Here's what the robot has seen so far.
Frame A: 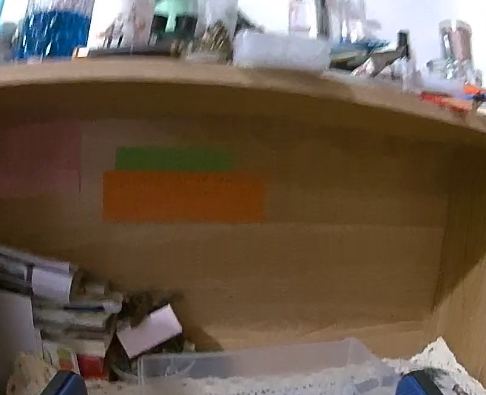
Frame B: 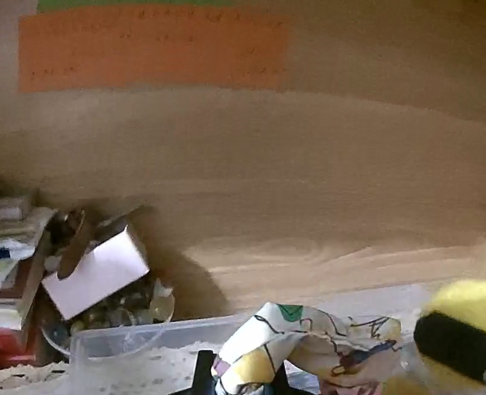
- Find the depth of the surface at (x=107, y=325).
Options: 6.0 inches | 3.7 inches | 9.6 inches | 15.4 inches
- 9.6 inches
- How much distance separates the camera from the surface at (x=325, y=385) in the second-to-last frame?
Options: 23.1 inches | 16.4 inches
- 16.4 inches
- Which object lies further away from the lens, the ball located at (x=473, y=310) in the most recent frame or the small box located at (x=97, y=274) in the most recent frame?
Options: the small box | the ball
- the small box
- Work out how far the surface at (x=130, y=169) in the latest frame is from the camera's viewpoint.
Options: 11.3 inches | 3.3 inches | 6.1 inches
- 11.3 inches
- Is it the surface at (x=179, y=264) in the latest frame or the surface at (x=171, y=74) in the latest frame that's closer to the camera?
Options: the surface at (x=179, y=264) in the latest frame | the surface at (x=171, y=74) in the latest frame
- the surface at (x=171, y=74) in the latest frame
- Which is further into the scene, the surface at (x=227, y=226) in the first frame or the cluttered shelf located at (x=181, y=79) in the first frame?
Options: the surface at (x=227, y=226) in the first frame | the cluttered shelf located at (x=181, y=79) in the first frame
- the surface at (x=227, y=226) in the first frame
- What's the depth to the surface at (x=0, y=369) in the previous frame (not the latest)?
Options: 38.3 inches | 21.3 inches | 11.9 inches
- 11.9 inches
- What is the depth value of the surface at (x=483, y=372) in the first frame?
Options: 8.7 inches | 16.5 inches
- 16.5 inches
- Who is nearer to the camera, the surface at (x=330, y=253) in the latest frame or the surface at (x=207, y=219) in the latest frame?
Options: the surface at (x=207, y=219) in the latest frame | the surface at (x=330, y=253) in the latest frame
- the surface at (x=207, y=219) in the latest frame
